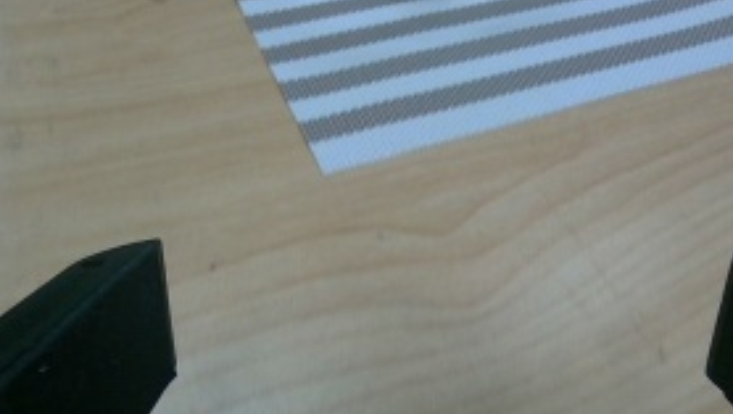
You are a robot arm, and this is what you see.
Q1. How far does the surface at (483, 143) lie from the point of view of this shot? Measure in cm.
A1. roughly 19.6 centimeters

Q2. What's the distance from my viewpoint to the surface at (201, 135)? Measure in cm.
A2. roughly 19.7 centimeters

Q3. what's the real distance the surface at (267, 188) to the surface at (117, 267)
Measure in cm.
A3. roughly 10.2 centimeters

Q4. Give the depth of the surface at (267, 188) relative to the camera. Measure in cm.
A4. roughly 18.2 centimeters

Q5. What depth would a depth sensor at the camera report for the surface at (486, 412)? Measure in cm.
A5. roughly 13.6 centimeters

